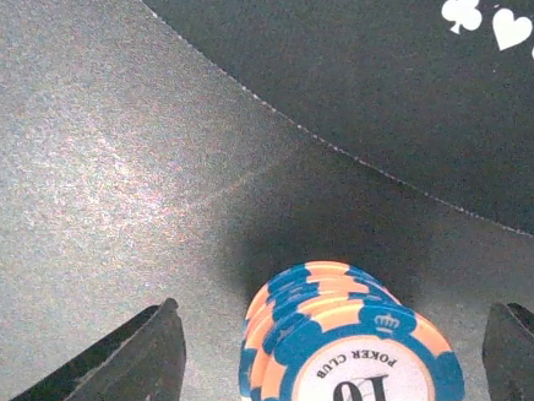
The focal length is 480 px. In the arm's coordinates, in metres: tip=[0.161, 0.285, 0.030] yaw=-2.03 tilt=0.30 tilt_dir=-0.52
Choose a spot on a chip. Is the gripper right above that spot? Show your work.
Chip: pixel (363, 379)
Where the gripper would land: (334, 330)
Offset right in the picture ≈ 0.005 m
Offset up in the picture ≈ -0.005 m
Picture right, in the arm's axes = (cos(yaw), sin(yaw)) = (cos(-2.03), sin(-2.03)) = (-0.443, -0.896)
Picture up, in the arm's axes = (-sin(yaw), cos(yaw)) = (0.896, -0.443)
Move = offset right × picture right + offset up × picture up = 0.005 × (-0.443, -0.896) + (-0.005) × (0.896, -0.443) = (-0.007, -0.002) m
New position = tip + move = (0.161, 0.285) + (-0.007, -0.002) = (0.154, 0.283) m
Length of the move = √((-0.007)² + (-0.002)²) = 0.007 m
Lined up (within 0.02 m)? 0.007 < 0.02, so yes
